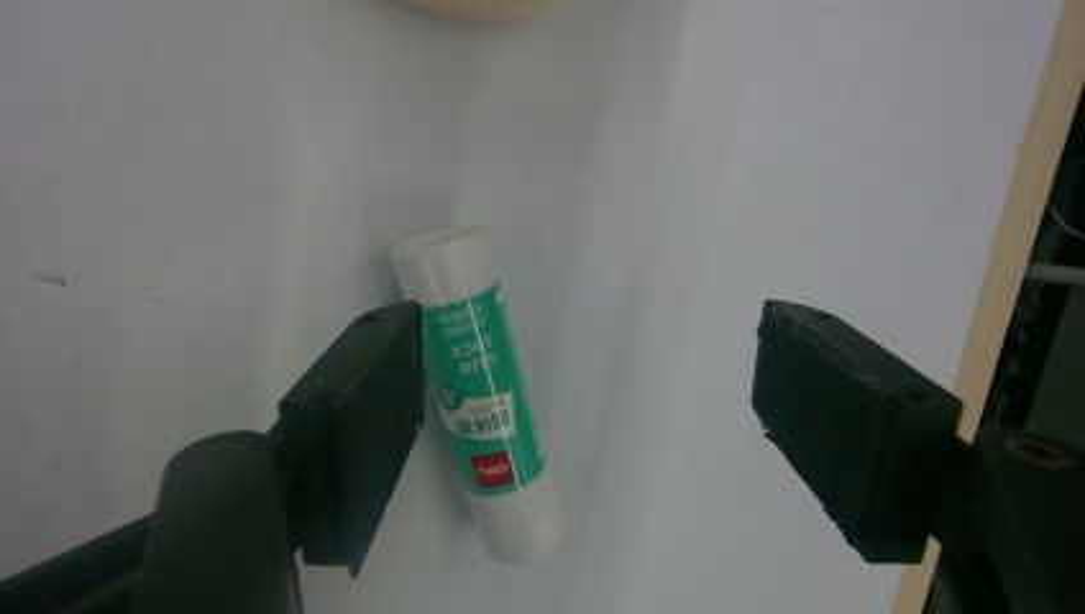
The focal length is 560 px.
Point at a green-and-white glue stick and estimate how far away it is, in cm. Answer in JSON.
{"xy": [482, 387], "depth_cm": 13.9}
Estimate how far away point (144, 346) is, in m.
0.126
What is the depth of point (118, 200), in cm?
11.9
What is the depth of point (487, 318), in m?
0.137
